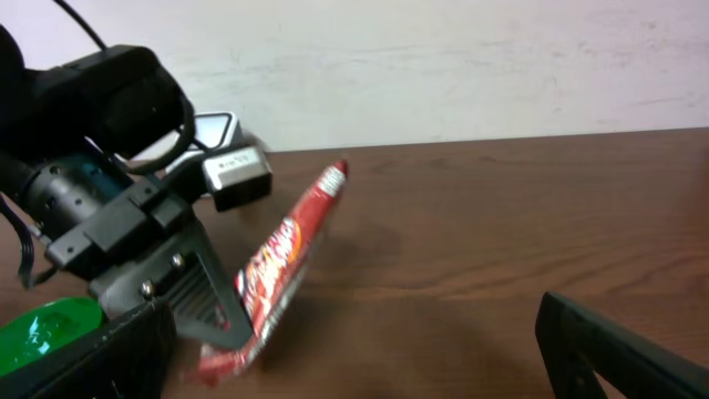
Would the gripper have to move left or right to meet the packet?
Answer:
Left
Forward distance along the tool axis, fingertips to the packet (centimetres)?
Answer:
10.9 centimeters
